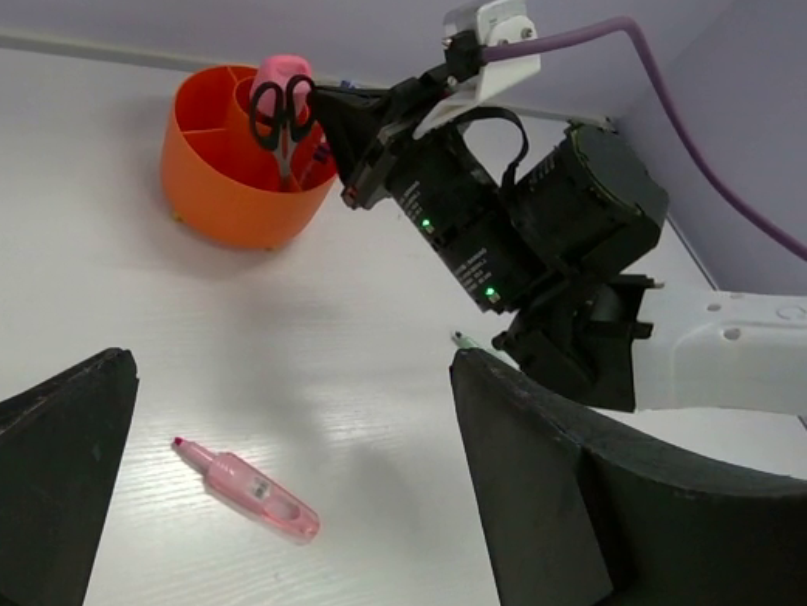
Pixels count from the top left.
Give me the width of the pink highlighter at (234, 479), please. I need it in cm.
2.7 centimetres
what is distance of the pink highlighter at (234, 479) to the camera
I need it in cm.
41.6 centimetres
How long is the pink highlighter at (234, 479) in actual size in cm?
11.9 centimetres
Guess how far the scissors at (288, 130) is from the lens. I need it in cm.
45.8 centimetres
